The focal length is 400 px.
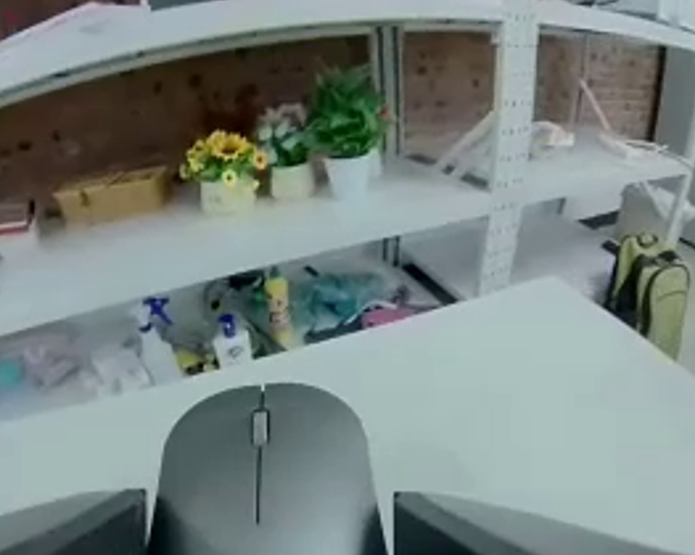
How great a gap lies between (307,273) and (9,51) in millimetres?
1143

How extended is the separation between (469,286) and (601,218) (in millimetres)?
1371

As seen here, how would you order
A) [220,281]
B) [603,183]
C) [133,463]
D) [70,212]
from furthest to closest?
[220,281] → [603,183] → [70,212] → [133,463]

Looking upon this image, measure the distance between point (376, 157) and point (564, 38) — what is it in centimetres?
137.5

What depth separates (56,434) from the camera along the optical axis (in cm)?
19.9

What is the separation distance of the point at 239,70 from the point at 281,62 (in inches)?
5.55

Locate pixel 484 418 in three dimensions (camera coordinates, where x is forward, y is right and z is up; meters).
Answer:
(0.210, 0.076, -0.075)

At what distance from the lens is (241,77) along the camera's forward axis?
117.6cm

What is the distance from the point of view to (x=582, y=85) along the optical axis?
1693 mm

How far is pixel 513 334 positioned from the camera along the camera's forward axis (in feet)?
0.881

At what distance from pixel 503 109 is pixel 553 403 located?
2.606 ft

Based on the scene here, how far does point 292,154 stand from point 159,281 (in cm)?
42.1

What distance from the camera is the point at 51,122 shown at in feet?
3.200

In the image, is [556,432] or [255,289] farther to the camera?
[255,289]

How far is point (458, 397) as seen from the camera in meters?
0.224

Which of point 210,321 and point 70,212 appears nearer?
point 70,212

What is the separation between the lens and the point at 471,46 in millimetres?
1480

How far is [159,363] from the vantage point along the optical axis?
37.35 inches

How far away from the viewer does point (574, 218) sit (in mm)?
2094

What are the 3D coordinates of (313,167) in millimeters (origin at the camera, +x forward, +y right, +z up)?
(980, -81, 272)

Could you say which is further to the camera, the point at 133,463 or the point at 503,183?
the point at 503,183

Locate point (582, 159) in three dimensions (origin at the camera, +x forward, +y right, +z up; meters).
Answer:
(1.205, 0.749, 0.368)

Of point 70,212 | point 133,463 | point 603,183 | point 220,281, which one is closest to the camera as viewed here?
point 133,463
